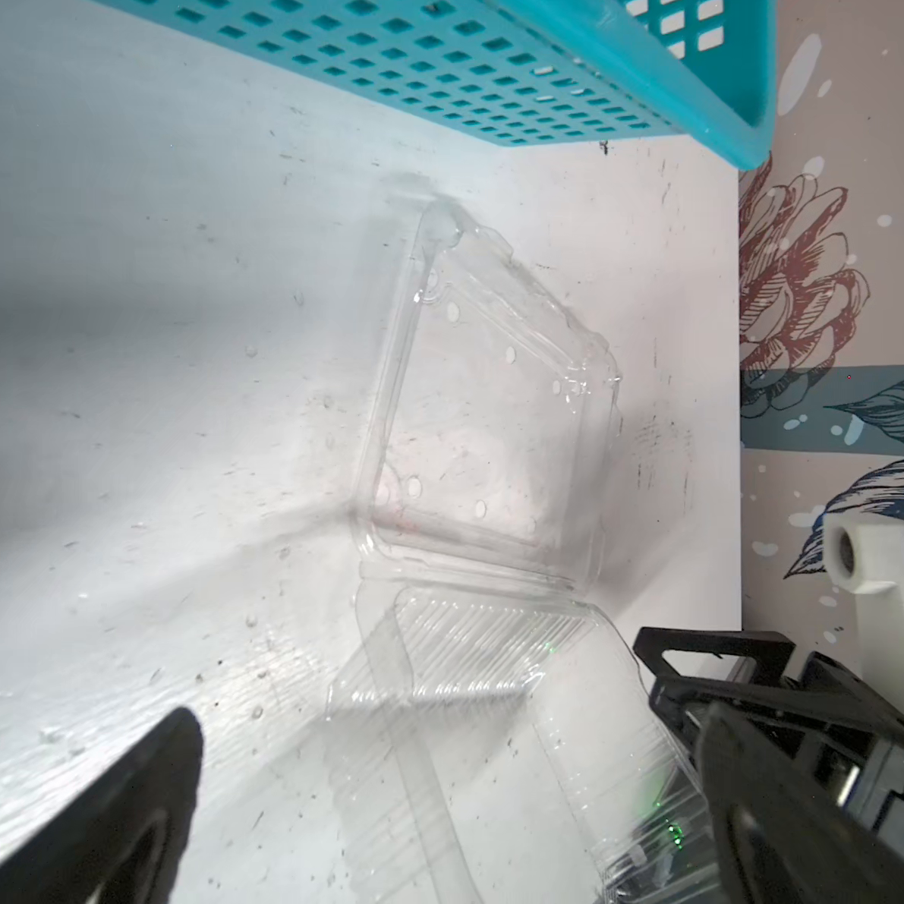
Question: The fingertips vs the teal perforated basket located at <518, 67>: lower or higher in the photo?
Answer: The fingertips are lower in the photo.

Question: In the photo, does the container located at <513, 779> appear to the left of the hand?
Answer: no

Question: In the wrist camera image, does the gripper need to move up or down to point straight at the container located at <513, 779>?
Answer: The answer is down.

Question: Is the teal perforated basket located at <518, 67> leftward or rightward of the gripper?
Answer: Should be right.

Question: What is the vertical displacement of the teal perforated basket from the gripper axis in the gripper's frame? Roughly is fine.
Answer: Looks like 110 millimetres up.

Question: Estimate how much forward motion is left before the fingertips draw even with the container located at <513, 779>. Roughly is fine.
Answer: 104 millimetres more.

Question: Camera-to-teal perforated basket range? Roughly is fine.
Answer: Depth: 141 millimetres.

